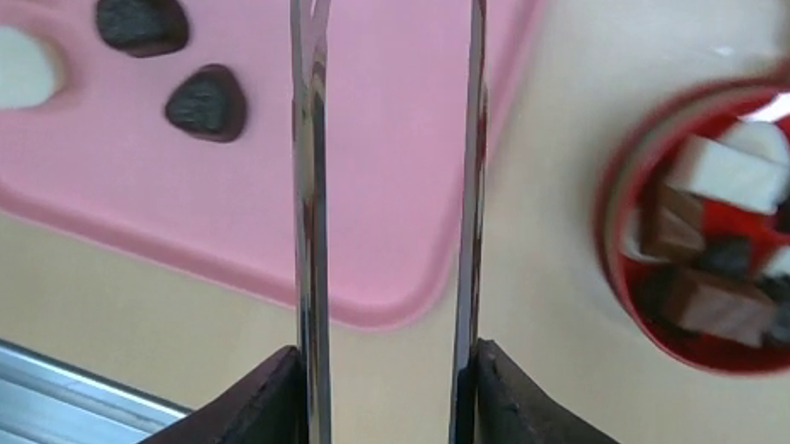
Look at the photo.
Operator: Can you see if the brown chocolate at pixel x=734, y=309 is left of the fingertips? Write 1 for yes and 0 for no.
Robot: 0
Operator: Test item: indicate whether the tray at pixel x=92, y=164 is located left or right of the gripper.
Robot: My answer: left.
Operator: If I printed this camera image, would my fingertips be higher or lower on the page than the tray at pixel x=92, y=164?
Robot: The fingertips are lower in the camera image.
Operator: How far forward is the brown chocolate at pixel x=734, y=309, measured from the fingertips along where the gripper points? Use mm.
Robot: Around 63 millimeters forward.
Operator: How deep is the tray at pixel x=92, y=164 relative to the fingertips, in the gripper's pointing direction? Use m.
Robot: Looks like 0.139 meters.
